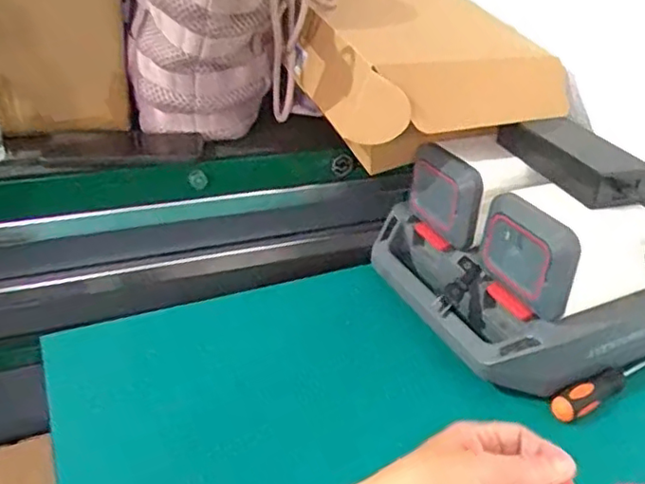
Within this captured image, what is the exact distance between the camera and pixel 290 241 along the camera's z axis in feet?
2.645

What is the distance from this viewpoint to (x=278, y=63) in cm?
72.4

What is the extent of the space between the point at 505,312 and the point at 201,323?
324 mm

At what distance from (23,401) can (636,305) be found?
673 mm

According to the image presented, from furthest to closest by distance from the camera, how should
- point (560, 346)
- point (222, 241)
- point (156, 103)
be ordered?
1. point (222, 241)
2. point (156, 103)
3. point (560, 346)

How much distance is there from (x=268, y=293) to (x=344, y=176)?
18.2cm

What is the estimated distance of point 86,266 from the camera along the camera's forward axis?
704mm

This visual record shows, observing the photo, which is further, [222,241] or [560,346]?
[222,241]

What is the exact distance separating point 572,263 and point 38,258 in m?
0.543

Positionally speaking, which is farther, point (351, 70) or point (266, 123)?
point (266, 123)

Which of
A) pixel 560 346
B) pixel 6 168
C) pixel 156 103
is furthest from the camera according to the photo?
pixel 156 103

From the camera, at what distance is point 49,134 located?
712mm

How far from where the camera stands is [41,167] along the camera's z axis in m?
0.621

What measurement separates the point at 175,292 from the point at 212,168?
17.5 centimetres

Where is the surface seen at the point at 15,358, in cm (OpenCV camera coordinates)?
(-33.6, 12.7, 70.7)

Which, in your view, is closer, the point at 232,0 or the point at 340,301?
the point at 232,0

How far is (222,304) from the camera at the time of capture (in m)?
0.682

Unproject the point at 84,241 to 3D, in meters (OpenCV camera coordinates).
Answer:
(-0.257, -0.001, 0.689)

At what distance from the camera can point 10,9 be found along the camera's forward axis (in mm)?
660

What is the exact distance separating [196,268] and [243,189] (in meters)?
0.120

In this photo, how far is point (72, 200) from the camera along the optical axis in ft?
2.131

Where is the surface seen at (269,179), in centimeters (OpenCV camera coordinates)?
(-6.1, -7.4, 73.2)

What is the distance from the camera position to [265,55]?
2.292ft
